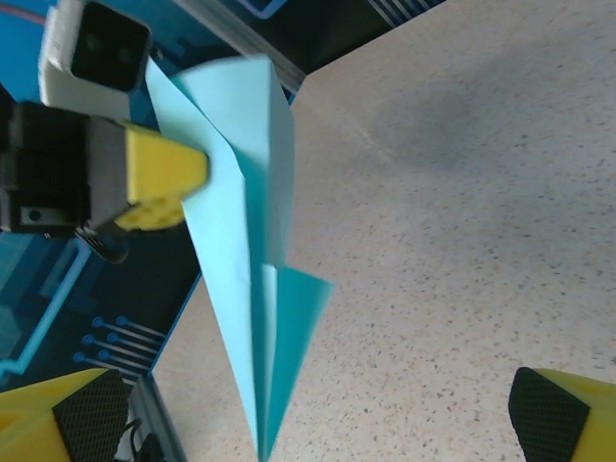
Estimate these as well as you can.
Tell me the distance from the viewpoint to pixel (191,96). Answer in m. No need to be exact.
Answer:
0.20 m
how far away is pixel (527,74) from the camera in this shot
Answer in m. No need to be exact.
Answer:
0.36 m
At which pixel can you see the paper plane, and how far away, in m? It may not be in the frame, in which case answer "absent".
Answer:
(233,278), 0.19 m
